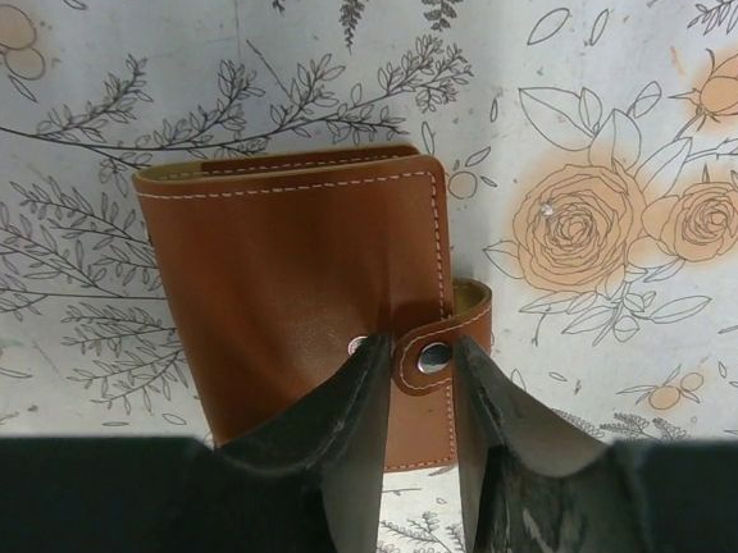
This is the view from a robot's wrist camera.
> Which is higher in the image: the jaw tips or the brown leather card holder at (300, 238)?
the brown leather card holder at (300, 238)
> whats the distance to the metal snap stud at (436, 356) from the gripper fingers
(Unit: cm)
about 0.6 centimetres
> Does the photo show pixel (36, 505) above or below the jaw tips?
below
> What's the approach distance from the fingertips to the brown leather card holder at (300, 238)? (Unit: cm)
about 1.2 centimetres
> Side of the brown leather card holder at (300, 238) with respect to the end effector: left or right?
left
